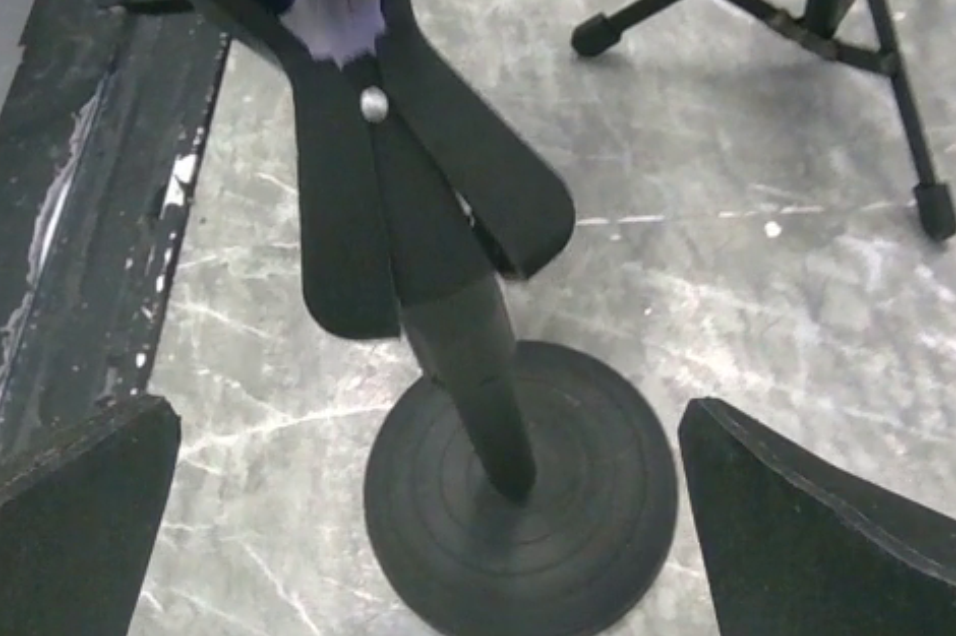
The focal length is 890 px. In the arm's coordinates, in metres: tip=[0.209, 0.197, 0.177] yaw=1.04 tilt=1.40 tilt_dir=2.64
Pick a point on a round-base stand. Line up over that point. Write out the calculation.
Round-base stand: pixel (519, 578)
Where the gripper would land: (421, 421)
Gap right in the image ~ -0.001 m
Gap up in the image ~ 0.012 m, after correcting for the viewing angle (in raw pixels, the point is below the landing spot)
Image right, in the arm's axes = (cos(yaw), sin(yaw)) = (cos(1.04), sin(1.04)) = (0.506, 0.862)
Image up, in the arm's axes = (-sin(yaw), cos(yaw)) = (-0.862, 0.506)
Move = gap right * image right + gap up * image up = -0.001 * (0.506, 0.862) + 0.012 * (-0.862, 0.506) = (-0.011, 0.005) m
Goal = tip + move = (0.209, 0.197) + (-0.011, 0.005) = (0.198, 0.202) m
Length of the move = sqrt((-0.011)**2 + 0.005**2) = 0.012 m
Lined up to begin with (within 0.02 m)? 0.012 < 0.02, so yes
